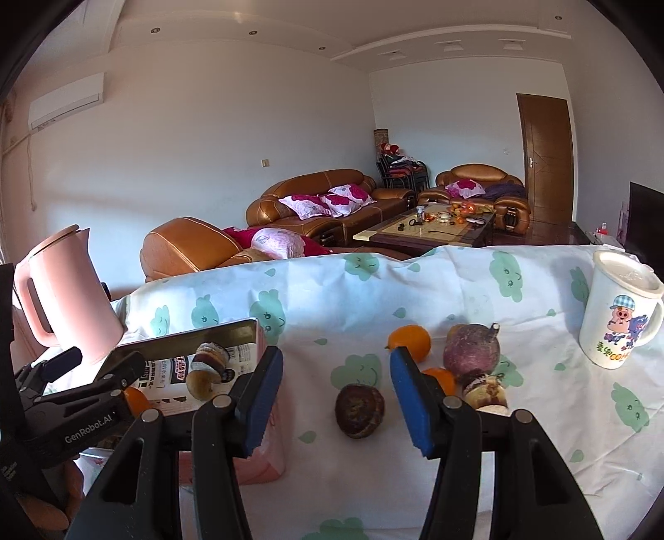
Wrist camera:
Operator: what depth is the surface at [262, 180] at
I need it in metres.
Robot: approximately 2.626 m
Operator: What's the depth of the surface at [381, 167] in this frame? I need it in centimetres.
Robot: approximately 384.0 cm
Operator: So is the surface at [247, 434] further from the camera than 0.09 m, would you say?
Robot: no
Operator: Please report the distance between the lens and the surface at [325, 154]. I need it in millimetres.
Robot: approximately 3230 mm
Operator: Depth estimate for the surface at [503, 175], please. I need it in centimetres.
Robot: approximately 280.7 cm
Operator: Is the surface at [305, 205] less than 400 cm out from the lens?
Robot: yes
